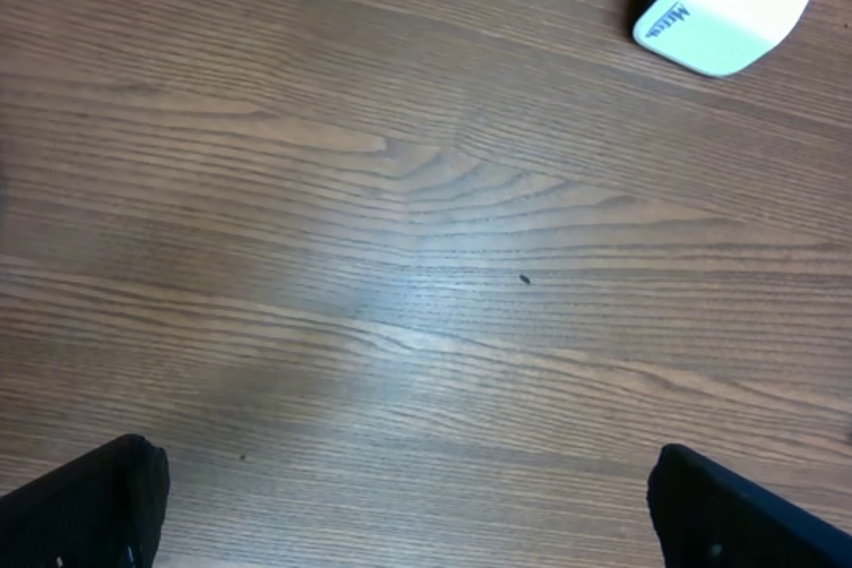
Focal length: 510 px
The white barcode scanner sits 38 cm from the gripper's fingertips.
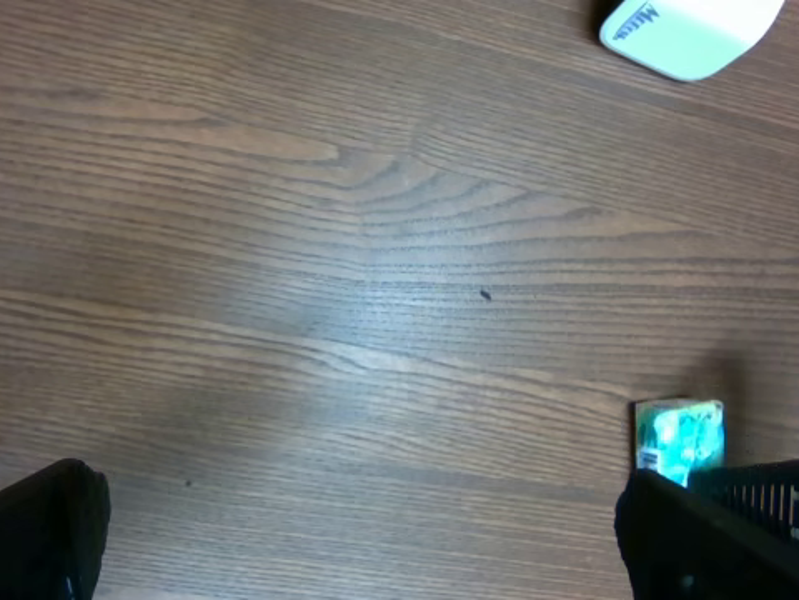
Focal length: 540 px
The white barcode scanner sits 38 cm from the gripper's fingertips.
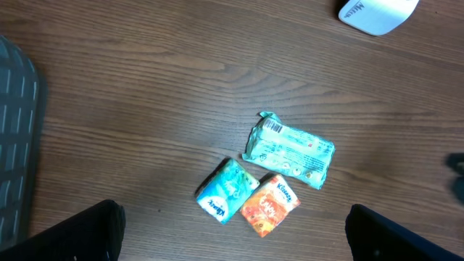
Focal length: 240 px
The pale green wipes packet sits 25 cm from the gripper's fingertips.
